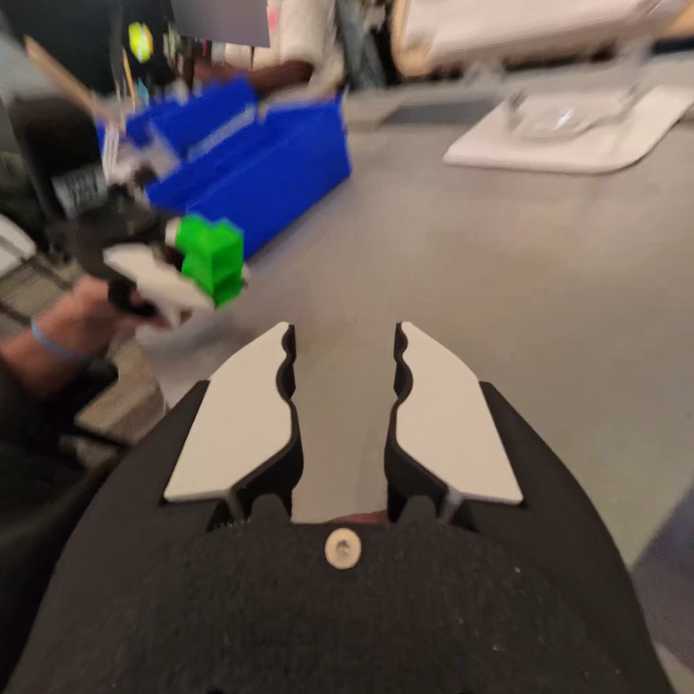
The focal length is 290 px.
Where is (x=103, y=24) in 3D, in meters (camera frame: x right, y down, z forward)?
(-2.064, -2.739, 2.472)

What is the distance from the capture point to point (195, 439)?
7.2cm

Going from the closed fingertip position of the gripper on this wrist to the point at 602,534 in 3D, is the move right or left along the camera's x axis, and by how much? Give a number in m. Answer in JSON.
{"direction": "right", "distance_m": 0.049}

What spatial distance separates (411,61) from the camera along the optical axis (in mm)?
349

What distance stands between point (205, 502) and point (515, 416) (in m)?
0.079

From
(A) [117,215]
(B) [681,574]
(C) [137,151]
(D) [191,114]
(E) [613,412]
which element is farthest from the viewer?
(C) [137,151]

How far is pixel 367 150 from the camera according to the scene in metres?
0.539

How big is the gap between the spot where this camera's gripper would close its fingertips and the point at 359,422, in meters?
0.108

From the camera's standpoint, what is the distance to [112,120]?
2.960ft

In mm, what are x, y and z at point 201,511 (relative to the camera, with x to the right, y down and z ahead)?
(-29, 33, 58)

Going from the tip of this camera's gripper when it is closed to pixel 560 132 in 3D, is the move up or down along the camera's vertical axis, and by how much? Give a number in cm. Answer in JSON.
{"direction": "up", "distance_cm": 25.2}

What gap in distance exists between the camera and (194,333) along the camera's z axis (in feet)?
1.217

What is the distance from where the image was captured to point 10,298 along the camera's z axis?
10.020 ft

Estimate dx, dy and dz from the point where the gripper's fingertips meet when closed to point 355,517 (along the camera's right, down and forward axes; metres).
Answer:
(0.006, 0.120, 0.044)

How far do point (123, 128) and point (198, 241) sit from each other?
114.1 centimetres

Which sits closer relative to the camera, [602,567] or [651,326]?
[602,567]

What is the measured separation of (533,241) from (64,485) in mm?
551

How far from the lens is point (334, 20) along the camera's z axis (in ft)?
3.634

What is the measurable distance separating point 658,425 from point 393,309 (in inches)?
7.72

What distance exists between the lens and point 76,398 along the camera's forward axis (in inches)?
15.59

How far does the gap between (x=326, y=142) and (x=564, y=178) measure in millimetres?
317

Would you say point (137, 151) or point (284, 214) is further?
point (137, 151)

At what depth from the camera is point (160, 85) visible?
9.387ft

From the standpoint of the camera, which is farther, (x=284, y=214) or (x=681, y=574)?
(x=284, y=214)

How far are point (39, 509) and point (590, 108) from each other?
76.3cm

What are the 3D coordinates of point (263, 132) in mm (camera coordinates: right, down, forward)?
(-158, -406, 551)

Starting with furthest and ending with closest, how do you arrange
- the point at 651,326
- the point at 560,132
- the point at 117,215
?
the point at 560,132
the point at 117,215
the point at 651,326
